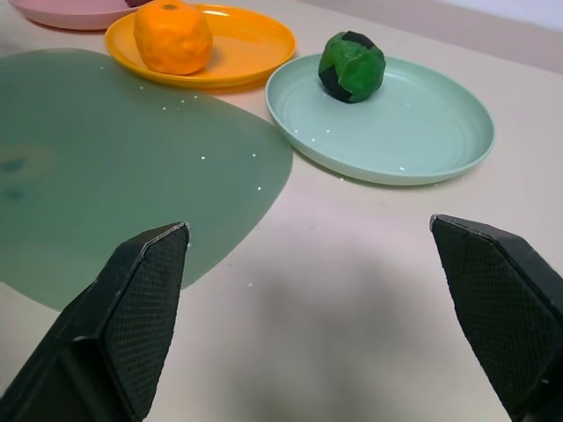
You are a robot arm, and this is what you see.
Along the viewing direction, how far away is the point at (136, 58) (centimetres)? 35.4
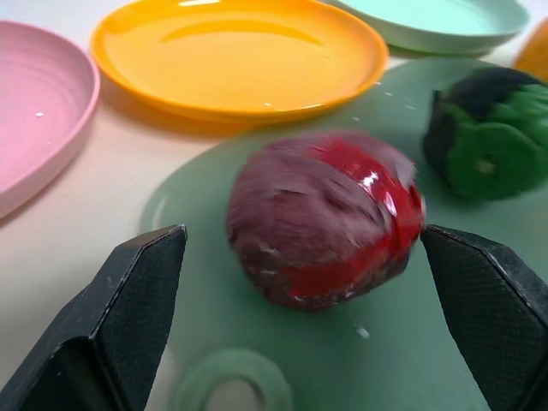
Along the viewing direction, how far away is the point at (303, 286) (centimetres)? 10.0
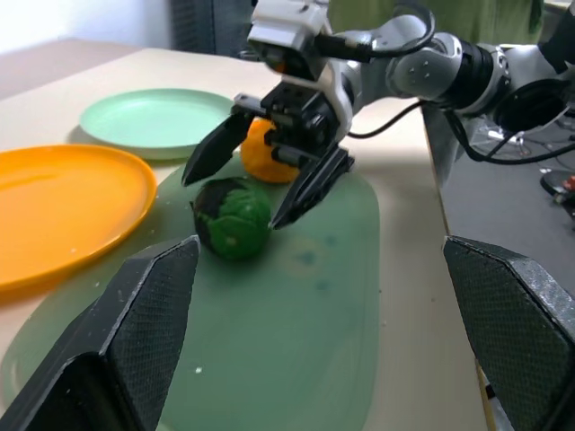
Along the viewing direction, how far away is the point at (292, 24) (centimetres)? 21.0
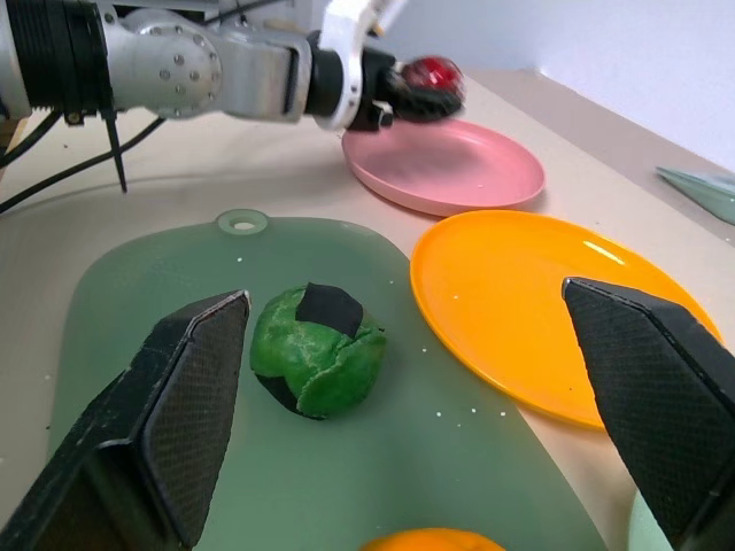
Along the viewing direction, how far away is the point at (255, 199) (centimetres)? 36.5
